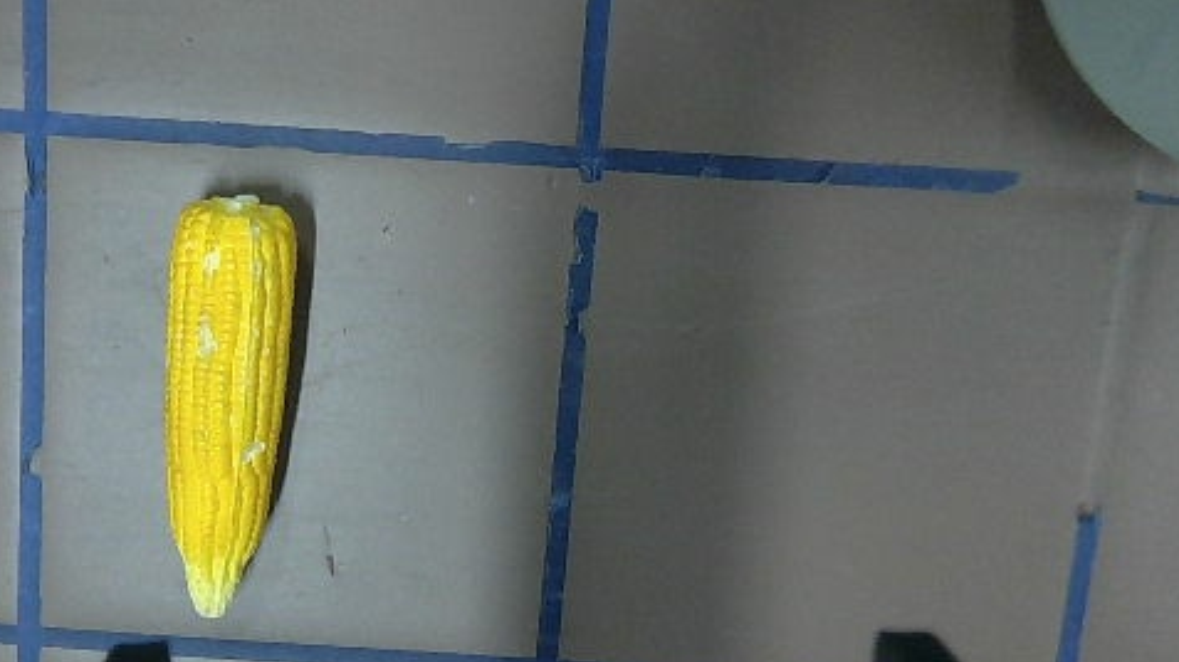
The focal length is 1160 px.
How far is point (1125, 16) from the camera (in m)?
0.41
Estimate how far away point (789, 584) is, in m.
0.51
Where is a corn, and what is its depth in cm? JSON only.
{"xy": [233, 255], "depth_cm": 43.8}
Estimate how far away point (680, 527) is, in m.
0.51
